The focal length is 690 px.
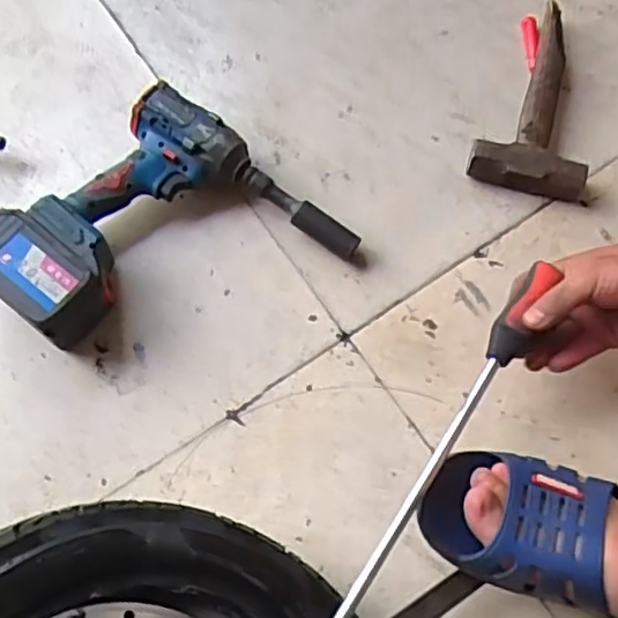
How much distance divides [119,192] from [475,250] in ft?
1.12

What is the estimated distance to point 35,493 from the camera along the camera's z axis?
58.9 centimetres

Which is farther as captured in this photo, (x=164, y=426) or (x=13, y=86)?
(x=13, y=86)

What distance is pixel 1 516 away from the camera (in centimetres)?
57.9

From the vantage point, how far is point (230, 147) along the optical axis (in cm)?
63.8

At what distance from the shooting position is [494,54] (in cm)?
73.3

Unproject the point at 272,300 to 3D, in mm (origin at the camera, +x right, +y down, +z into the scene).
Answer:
(-35, -8, 654)

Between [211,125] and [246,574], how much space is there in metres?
0.39

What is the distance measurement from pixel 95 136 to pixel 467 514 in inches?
19.63

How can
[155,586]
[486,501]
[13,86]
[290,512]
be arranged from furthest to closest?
[13,86] → [290,512] → [486,501] → [155,586]

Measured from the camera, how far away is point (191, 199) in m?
0.66

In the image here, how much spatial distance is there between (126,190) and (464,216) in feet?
1.06

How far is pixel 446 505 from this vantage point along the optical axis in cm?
52.4

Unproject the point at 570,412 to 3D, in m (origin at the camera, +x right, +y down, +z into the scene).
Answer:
(0.228, 0.091, 0.616)

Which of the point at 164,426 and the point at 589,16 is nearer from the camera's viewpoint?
the point at 164,426

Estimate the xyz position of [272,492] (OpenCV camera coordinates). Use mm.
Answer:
(-32, 156, 593)

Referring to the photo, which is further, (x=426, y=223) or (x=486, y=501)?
(x=426, y=223)

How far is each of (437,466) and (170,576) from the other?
0.20m

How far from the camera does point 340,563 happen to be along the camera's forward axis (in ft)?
1.88

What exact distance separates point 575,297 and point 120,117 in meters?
0.47

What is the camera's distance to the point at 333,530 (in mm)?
584

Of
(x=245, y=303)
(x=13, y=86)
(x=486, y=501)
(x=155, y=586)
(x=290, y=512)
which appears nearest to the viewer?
(x=155, y=586)

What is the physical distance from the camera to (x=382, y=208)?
674mm
